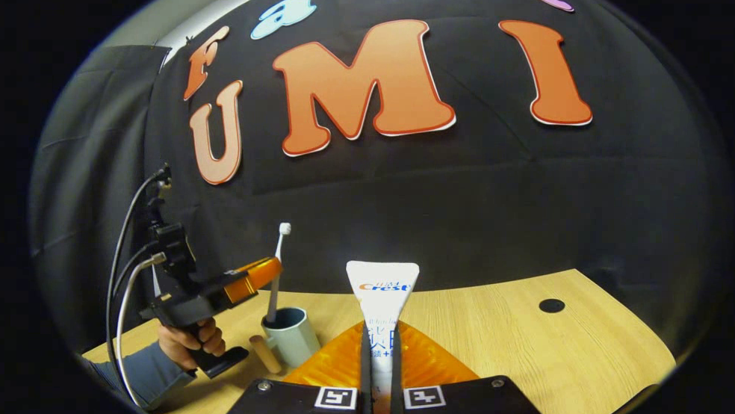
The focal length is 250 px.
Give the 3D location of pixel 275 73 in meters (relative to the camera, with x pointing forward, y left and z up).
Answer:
(0.469, 0.228, 0.373)

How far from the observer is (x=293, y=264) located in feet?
1.864

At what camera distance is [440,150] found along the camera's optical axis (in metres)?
0.405

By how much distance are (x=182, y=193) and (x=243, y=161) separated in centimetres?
38.6

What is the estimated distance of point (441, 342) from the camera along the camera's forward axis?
28.8 cm

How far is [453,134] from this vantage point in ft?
1.279

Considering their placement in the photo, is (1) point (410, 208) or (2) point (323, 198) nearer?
(1) point (410, 208)

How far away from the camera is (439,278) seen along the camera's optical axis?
0.457m

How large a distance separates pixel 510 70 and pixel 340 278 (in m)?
0.621

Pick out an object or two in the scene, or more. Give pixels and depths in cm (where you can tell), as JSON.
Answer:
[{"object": "toothbrush", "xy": [278, 258]}, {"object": "wooden handle", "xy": [262, 354], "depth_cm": 23.2}, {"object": "white toothpaste tube", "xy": [383, 291], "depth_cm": 15.0}, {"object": "pale blue-grey cup", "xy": [291, 334], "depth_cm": 26.1}, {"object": "wooden desktop", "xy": [509, 348], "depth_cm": 22.5}]

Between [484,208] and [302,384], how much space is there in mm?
423

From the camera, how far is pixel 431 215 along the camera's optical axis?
439 millimetres

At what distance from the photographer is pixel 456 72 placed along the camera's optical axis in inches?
13.97

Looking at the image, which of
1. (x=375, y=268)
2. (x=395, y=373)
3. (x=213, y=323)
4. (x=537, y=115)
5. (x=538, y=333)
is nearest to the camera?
(x=395, y=373)

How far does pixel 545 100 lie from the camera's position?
0.309 meters

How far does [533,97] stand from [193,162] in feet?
3.099

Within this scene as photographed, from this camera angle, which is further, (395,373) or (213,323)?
(213,323)

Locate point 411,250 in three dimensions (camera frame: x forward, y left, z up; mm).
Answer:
(466, -87, -99)
